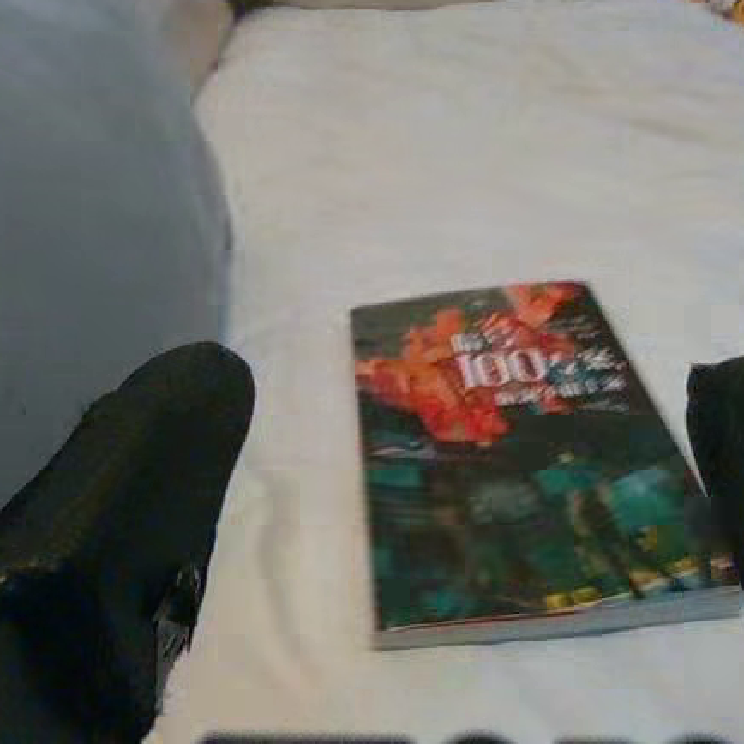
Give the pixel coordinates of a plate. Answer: Plate not visible
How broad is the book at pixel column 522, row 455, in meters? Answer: Around 0.141 m
